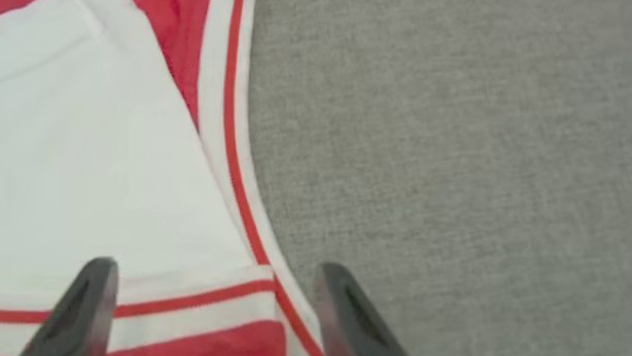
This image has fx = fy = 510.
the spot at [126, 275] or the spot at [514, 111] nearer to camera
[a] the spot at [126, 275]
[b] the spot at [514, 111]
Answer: a
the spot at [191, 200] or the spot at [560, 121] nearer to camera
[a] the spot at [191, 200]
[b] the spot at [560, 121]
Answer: a
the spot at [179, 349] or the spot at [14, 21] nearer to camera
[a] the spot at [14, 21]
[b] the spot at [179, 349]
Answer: b
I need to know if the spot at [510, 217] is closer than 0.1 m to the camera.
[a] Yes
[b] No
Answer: b
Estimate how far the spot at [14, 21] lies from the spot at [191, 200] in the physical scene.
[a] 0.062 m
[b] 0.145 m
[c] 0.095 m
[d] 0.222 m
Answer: c
